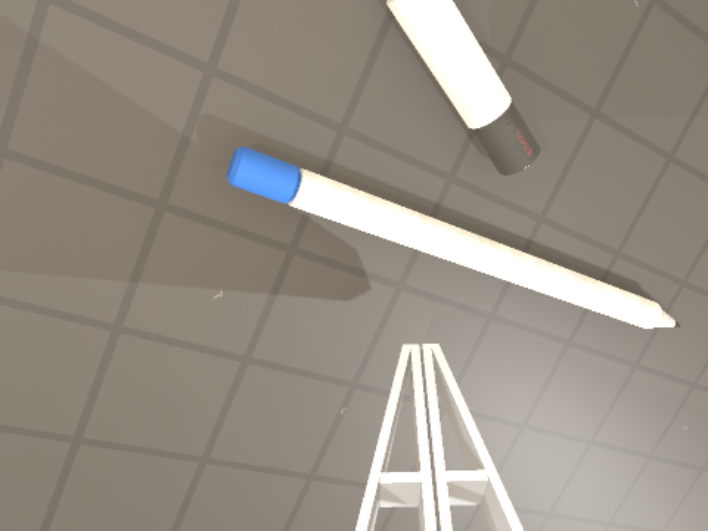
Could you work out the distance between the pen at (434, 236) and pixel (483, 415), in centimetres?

Close to 6.0 cm.

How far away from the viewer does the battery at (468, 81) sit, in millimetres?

Roughly 109 mm from the viewpoint.

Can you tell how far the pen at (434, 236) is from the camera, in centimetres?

Estimated at 12.1 cm.

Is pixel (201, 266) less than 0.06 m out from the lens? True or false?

False.

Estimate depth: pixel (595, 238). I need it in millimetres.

Somewhere near 143 mm.

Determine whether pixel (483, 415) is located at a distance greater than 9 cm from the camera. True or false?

True.

